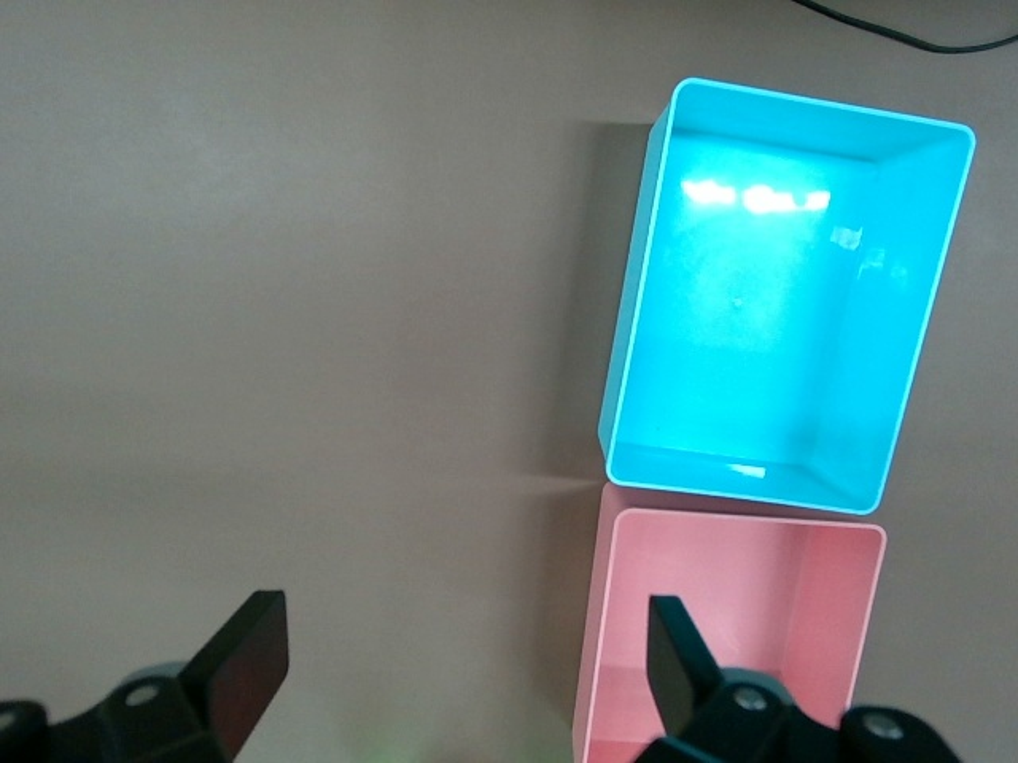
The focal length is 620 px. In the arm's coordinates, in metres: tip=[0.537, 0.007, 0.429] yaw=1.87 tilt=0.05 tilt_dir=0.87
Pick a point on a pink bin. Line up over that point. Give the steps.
Pink bin: at (597, 636)
Spot straight below the gripper: (484, 380)
Gap right in the image ≈ 0.099 m
Gap up in the image ≈ -0.232 m
Image right, in the arm's axes = (cos(yaw), sin(yaw)) = (cos(1.87), sin(1.87)) = (-0.295, 0.956)
Image up, in the arm's axes = (-sin(yaw), cos(yaw)) = (-0.956, -0.295)
Move = gap right × image right + gap up × image up = 0.099 × (-0.295, 0.956) + (-0.232) × (-0.956, -0.295) = (0.193, 0.163) m
New position = tip + move = (0.537, 0.007) + (0.193, 0.163) = (0.730, 0.170) m
Length of the move = √(0.193² + 0.163²) = 0.253 m
Lined up already (within 0.02 m)? 0.253 ≥ 0.02, so no
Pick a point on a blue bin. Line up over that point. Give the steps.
Blue bin: at (629, 302)
Spot straight below the gripper: (484, 380)
Gap right in the image ≈ 0.121 m
Gap up in the image ≈ 0.070 m
Image right, in the arm's axes = (cos(yaw), sin(yaw)) = (cos(1.87), sin(1.87)) = (-0.295, 0.956)
Image up, in the arm's axes = (-sin(yaw), cos(yaw)) = (-0.956, -0.295)
Move = gap right × image right + gap up × image up = 0.121 × (-0.295, 0.956) + 0.070 × (-0.956, -0.295) = (-0.103, 0.095) m
New position = tip + move = (0.537, 0.007) + (-0.103, 0.095) = (0.434, 0.102) m
Length of the move = √((-0.103)² + 0.095²) = 0.140 m
Lined up already (within 0.02 m)? 0.140 ≥ 0.02, so no
